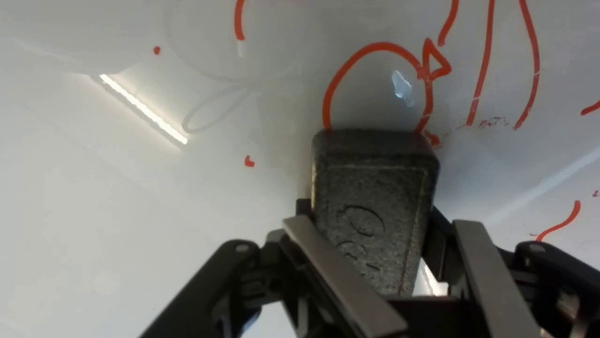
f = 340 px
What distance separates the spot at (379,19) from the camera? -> 5.4 inches from the camera.
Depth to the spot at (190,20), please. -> Estimated at 5.5 inches.
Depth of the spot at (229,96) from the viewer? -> 6.0 inches from the camera.
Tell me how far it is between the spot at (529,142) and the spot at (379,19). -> Roughly 3.5 inches in a straight line.
